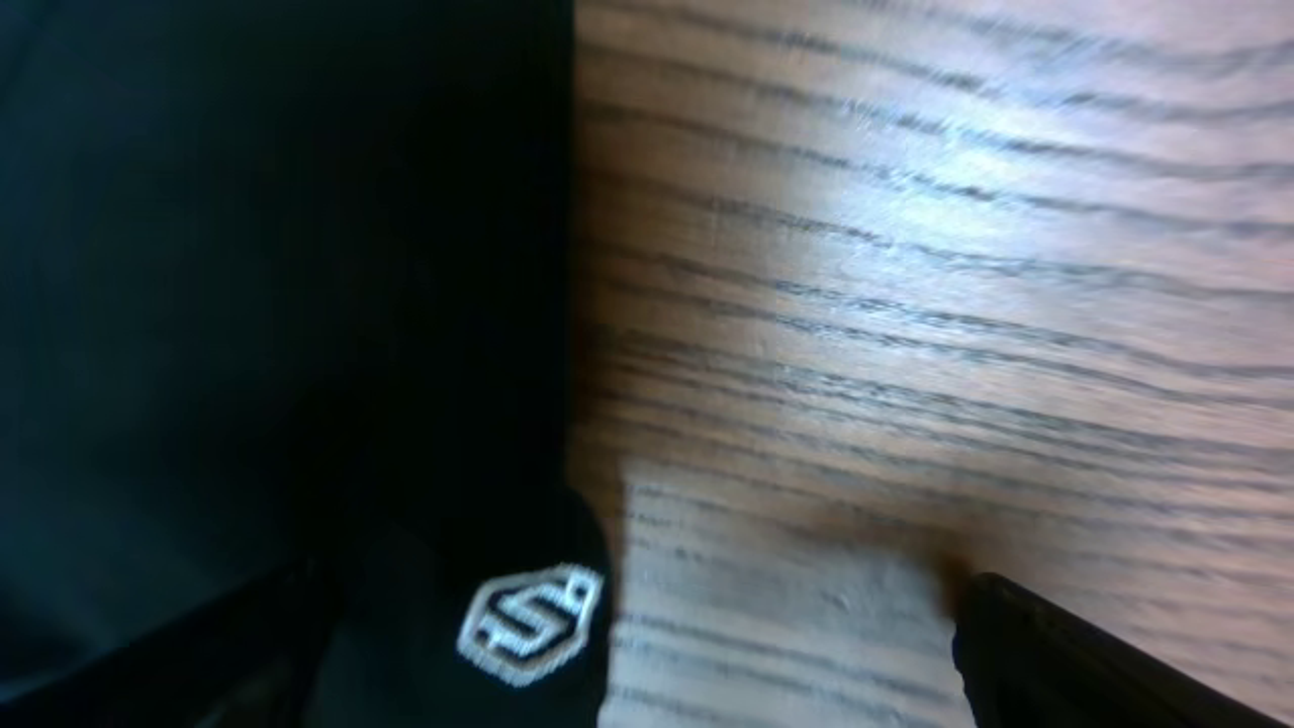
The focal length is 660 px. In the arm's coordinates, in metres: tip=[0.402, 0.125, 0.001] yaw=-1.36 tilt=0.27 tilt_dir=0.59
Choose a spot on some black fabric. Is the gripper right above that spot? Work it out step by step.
Black fabric: pixel (286, 178)
Spot straight below the gripper: (648, 570)
Offset right in the image ~ -0.054 m
Offset up in the image ~ 0.059 m
Image right, in the arm's axes = (cos(yaw), sin(yaw)) = (cos(-1.36), sin(-1.36)) = (0.209, -0.978)
Image up, in the arm's axes = (-sin(yaw), cos(yaw)) = (0.978, 0.209)
Move = offset right * image right + offset up * image up = -0.054 * (0.209, -0.978) + 0.059 * (0.978, 0.209) = (0.046, 0.065) m
New position = tip + move = (0.402, 0.125) + (0.046, 0.065) = (0.448, 0.190) m
Distance to move = sqrt(0.046**2 + 0.065**2) = 0.080 m
Lined up (within 0.02 m)? 0.080 >= 0.02, so no
